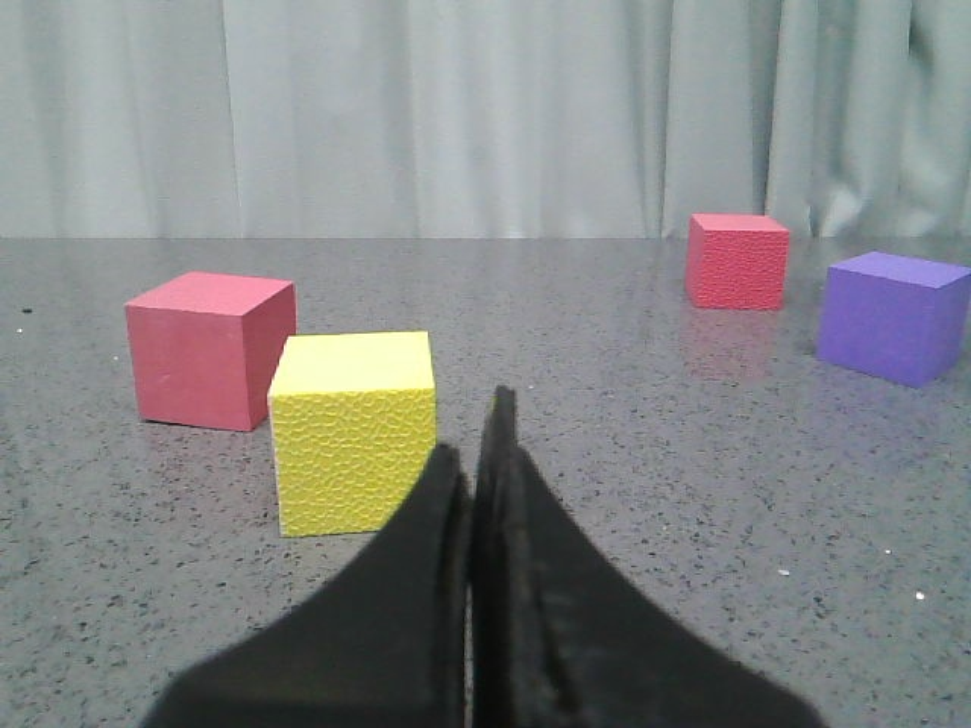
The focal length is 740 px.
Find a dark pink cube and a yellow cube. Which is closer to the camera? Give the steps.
Dark pink cube: pixel (207, 332), depth ≈ 35.3 cm
Yellow cube: pixel (352, 395), depth ≈ 26.9 cm
Depths: 26.9 < 35.3
Closer: yellow cube
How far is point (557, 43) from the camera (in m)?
0.72
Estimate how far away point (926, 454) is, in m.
0.35
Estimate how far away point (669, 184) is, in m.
0.77
